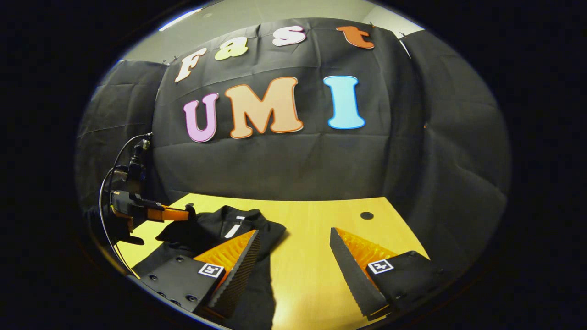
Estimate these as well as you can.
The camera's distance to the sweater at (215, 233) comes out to 46cm.
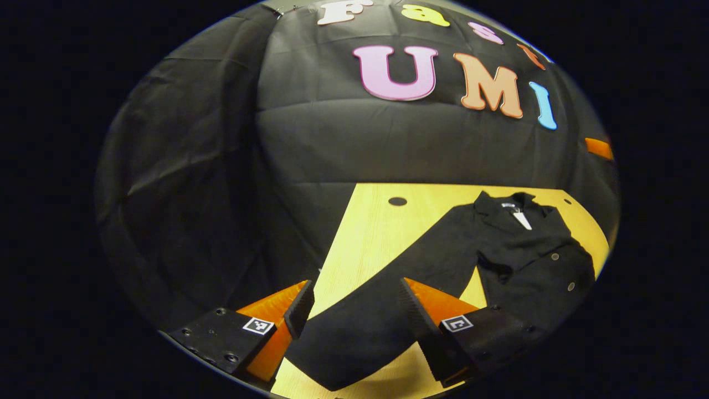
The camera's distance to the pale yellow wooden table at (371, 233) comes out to 35cm.
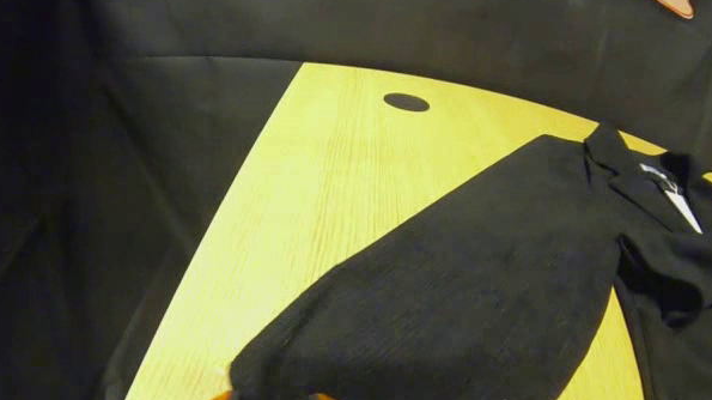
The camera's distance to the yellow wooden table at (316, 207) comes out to 24cm.
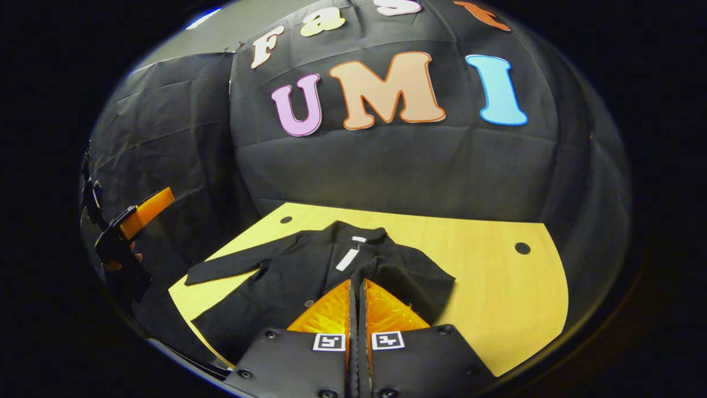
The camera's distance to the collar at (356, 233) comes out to 58cm.
